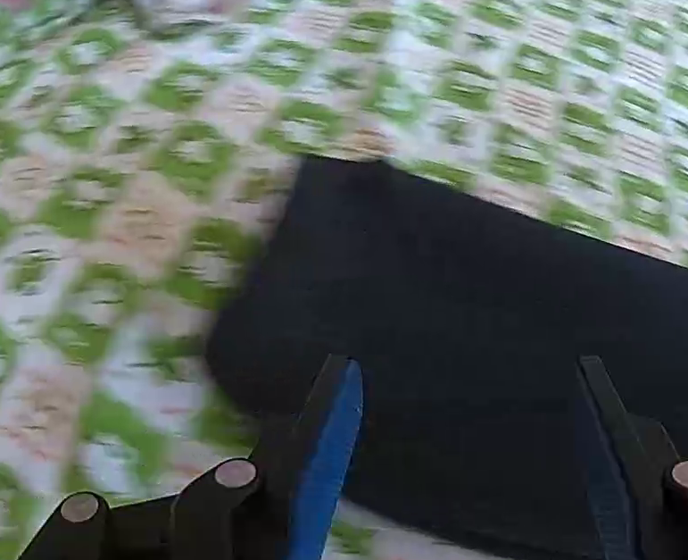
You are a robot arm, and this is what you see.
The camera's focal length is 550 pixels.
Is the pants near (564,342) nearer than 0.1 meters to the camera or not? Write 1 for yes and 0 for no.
0
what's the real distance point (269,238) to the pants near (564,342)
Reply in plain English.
I get 0.136 meters.
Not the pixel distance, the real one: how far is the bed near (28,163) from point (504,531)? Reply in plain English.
Just about 0.281 meters.
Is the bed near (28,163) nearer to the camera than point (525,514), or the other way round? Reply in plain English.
Should be point (525,514).
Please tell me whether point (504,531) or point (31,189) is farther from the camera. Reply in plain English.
Probably point (31,189).
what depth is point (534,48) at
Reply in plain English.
I'd say 0.358 meters.
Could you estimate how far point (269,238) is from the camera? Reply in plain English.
Estimated at 0.244 meters.
